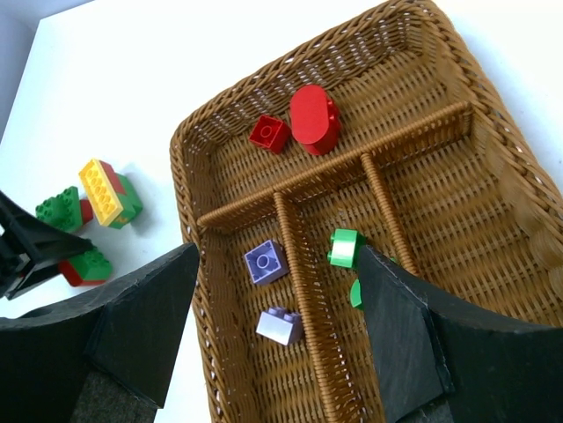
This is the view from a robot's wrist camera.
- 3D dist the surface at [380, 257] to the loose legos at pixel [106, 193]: 40.1 cm
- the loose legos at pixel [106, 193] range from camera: 42.6 cm
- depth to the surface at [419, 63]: 33.4 cm
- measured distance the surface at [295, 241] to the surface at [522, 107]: 22.9 cm
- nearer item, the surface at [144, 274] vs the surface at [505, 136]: the surface at [144, 274]
